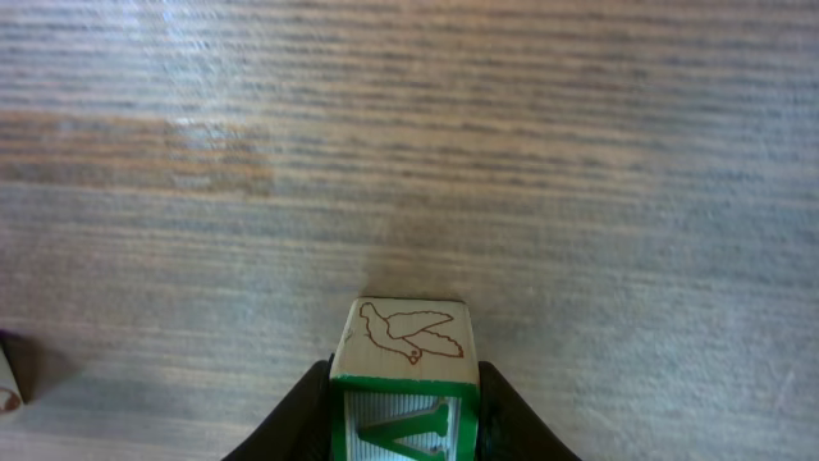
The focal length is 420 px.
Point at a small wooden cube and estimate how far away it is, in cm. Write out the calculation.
Pixel: (405, 388)
Edge pixels: (330, 379), (477, 379)
Size in the image = 477 - 330 = 147 px
Real size: about 2.9 cm
Distance = focal length * real size / size in the image = 420 * 2.9 / 147 = 8.3 cm
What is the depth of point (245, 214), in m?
0.10
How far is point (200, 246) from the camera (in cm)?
10.6
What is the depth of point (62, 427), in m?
0.14
